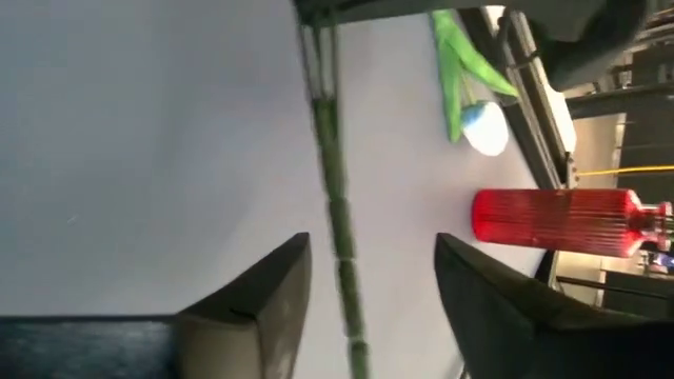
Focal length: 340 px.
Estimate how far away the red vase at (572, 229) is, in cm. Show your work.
Physical size ≈ 4.9 cm
Edges: (572, 190), (572, 252)
Size in pixels = 252 - 190 = 62 px
Depth = focal length × physical size / size in pixels = 340 × 4.9 / 62 = 26.9 cm
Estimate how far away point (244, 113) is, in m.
0.151
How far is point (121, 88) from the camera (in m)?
0.119
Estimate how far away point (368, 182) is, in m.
0.206
